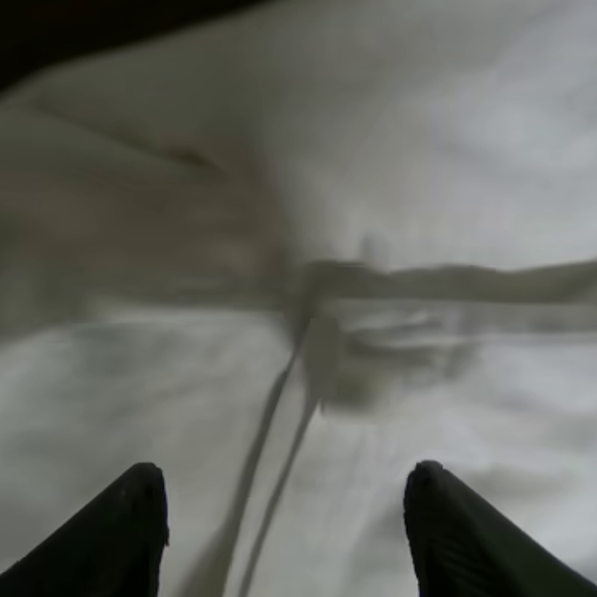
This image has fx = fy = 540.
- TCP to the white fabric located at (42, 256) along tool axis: 0.043m.
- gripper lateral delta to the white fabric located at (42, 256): 0.055m left.
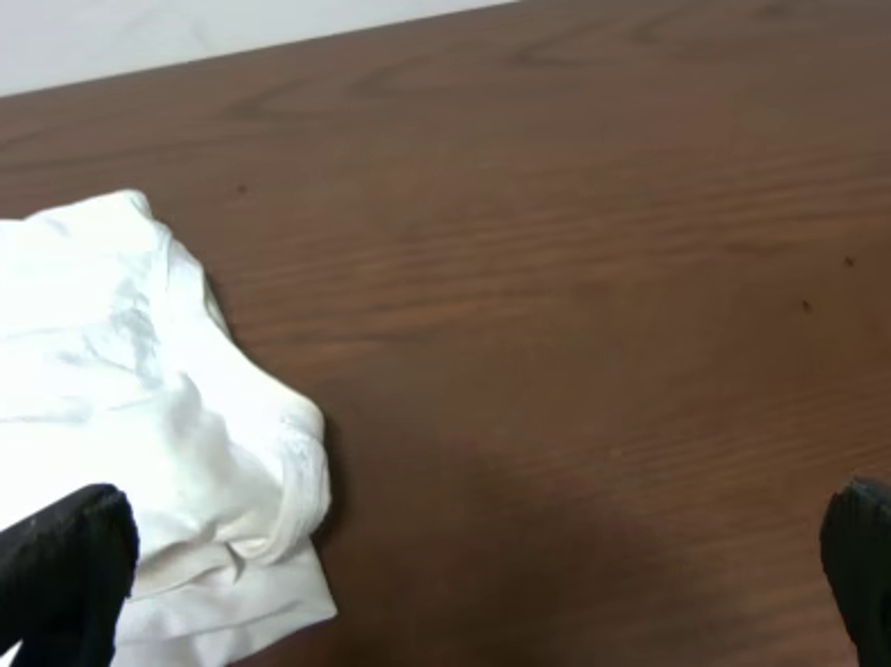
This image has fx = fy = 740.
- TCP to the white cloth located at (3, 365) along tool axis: 0.134m.
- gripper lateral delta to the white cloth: 0.161m left.
